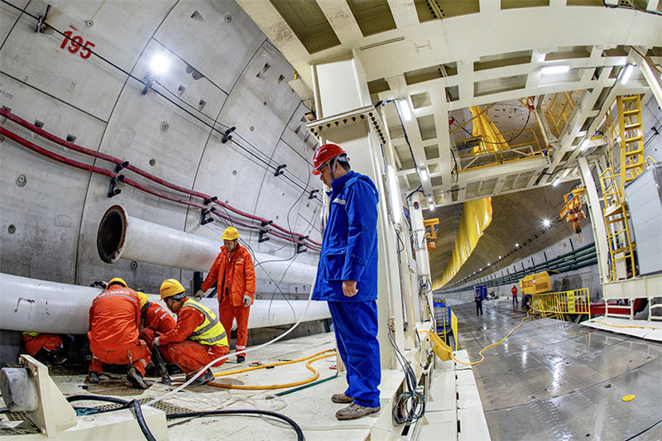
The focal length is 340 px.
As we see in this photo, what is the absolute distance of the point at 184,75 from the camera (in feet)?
15.3

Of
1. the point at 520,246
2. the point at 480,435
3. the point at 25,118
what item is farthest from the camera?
the point at 520,246

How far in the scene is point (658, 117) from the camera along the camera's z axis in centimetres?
718

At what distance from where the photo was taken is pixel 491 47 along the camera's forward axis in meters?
4.43

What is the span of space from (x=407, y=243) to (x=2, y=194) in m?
4.96

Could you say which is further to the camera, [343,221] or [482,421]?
[482,421]

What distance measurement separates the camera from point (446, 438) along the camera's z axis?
9.26 feet

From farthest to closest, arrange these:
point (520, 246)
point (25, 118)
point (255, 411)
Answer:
point (520, 246)
point (25, 118)
point (255, 411)

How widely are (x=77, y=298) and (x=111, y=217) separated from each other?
3.57 ft

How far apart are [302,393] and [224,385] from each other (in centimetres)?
83

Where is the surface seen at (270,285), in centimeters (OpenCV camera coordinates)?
(-125, 133, 691)

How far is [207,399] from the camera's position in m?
2.65

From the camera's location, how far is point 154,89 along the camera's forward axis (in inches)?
173

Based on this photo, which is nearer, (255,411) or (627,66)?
(255,411)

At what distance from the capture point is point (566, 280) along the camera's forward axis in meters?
13.5

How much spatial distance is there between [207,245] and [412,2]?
3906 mm

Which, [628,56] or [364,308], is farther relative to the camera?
[628,56]

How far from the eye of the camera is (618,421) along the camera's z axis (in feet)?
9.11

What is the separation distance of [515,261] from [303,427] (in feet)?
70.6

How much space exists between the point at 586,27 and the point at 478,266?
27613mm

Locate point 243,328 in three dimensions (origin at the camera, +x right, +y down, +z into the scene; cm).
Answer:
(-117, 145, 449)

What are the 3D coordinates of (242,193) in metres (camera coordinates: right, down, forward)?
(-1.62, -0.50, 6.18)

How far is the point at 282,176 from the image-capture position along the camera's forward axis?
711 centimetres
